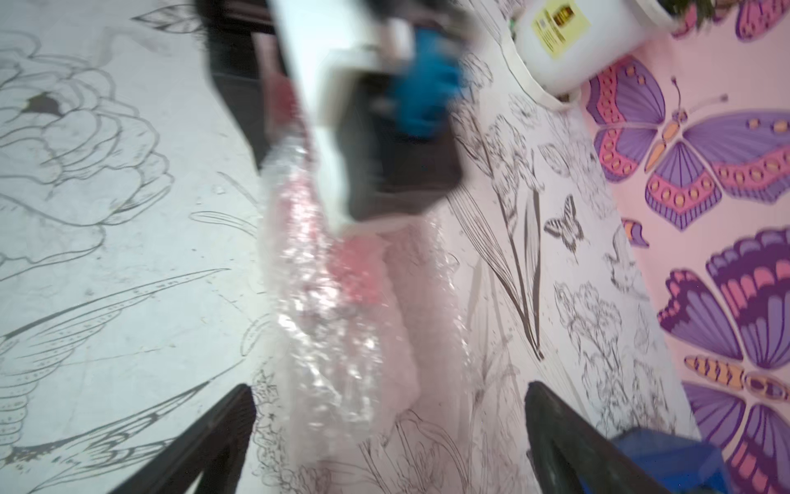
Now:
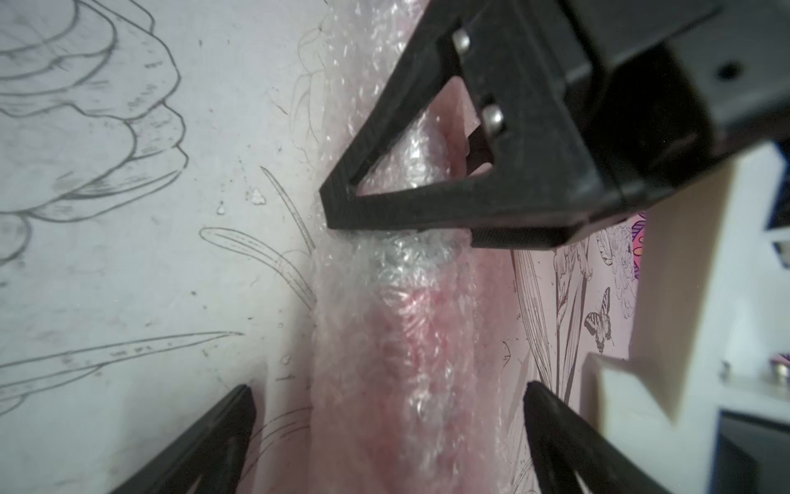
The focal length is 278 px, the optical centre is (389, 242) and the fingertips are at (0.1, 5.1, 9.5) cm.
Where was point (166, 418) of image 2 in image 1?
[194, 317]
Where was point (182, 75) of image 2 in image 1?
[159, 133]
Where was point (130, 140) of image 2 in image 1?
[139, 176]
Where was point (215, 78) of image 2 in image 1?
[178, 129]
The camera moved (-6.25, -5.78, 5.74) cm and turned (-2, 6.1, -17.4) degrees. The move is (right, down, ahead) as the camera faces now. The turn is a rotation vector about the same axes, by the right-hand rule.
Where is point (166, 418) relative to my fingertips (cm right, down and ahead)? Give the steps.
In image 1: (194, 317)
Lens distortion: small
Corrected for the turn = (194, 317) rotated by (2, -6.1, 17.4) degrees = (134, 242)
Disparity in y = 242 - 418 = -176 px
Pixels from centre = 242 - 242 = 0 px
Depth = (focal length * move down - pixels from centre * move ahead) / disparity = (278 * (-5.78) - 0 * 5.74) / (-176) = (-1606.84 - 0) / (-176) = -1606.84 / (-176) = 9.1 cm
Right of the camera ≈ -7.4 cm
Down from the camera ≈ 5.4 cm
From the fingertips = (right, down, depth) - fingertips = (-7.4, 5.4, 9.1) - (0.1, 5.1, 9.5) = (-7.5, 0.3, -0.4) cm
Between the fingers? no
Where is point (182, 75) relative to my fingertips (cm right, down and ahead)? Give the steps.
In image 1: (159, 133)
Lens distortion: small
Corrected for the turn = (159, 133) rotated by (2, -6.1, 17.4) degrees = (151, 34)
Disparity in y = 34 - 75 = -41 px
Pixels from centre = 34 - 242 = -208 px
Depth = (focal length * move down - pixels from centre * move ahead) / disparity = (278 * (-5.78) - (-208) * 5.74) / (-41) = (-1606.84 - (-1193.92)) / (-41) = -412.92 / (-41) = 10.1 cm
Right of the camera ≈ -7.5 cm
Down from the camera ≈ -5.7 cm
From the fingertips = (right, down, depth) - fingertips = (-7.5, -5.7, 10.1) - (0.1, 5.1, 9.5) = (-7.6, -10.8, 0.6) cm
Between the fingers? no
